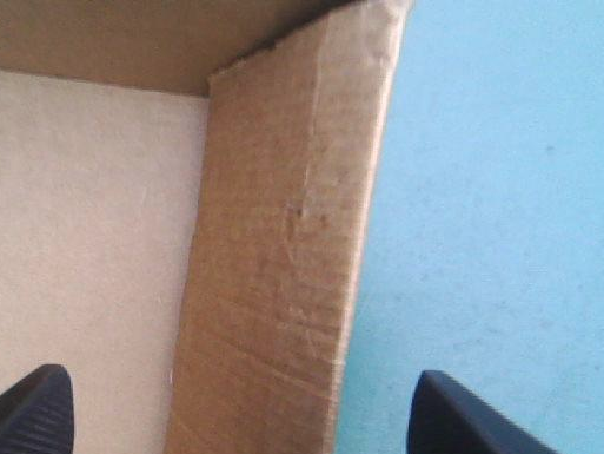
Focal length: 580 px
From the current fingertip position, the box @ (33, 201) is reached by moving 9 cm to the left, 1 cm up and 14 cm forward.
